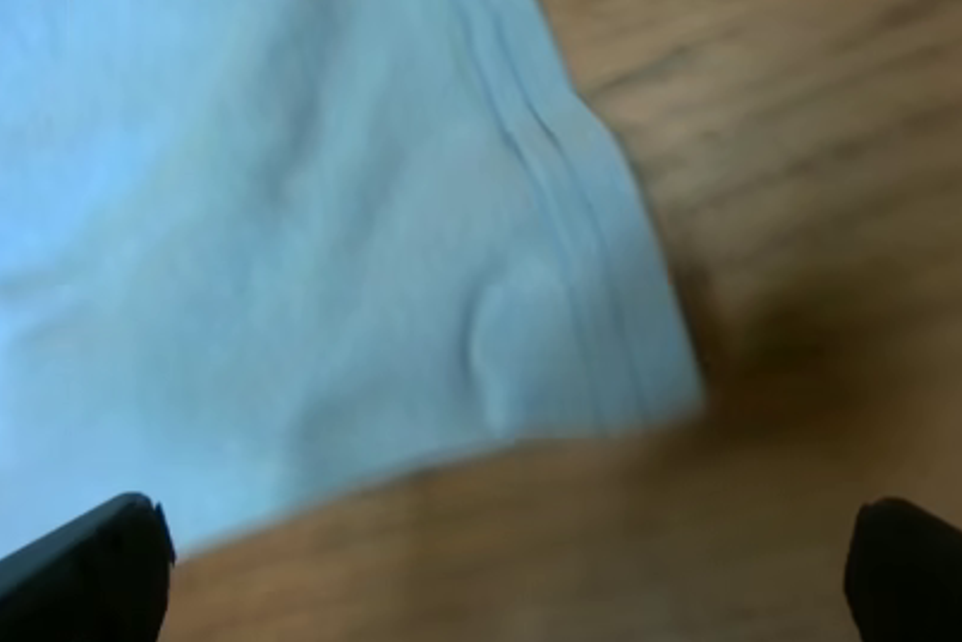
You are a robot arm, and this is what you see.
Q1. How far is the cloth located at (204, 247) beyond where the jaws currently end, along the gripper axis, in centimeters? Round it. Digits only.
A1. 8

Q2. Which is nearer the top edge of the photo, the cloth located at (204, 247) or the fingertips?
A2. The cloth located at (204, 247).

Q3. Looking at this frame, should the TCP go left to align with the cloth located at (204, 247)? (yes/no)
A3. Yes.

